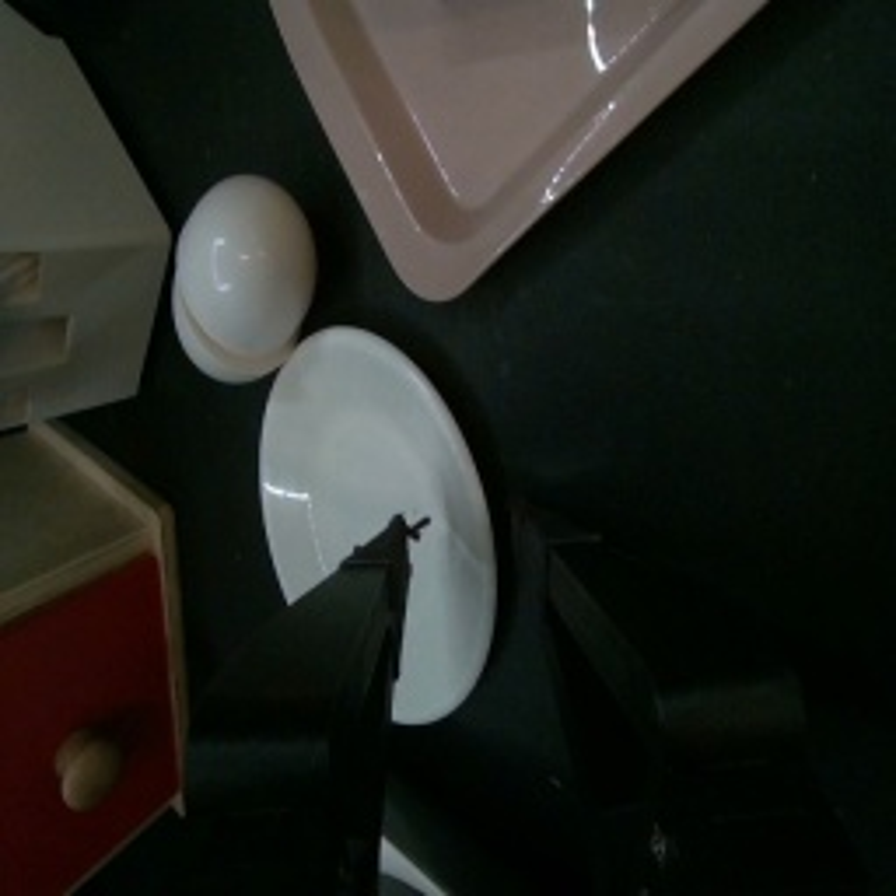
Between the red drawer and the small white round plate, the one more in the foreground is the small white round plate.
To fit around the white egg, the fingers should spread 4cm.
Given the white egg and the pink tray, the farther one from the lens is the white egg.
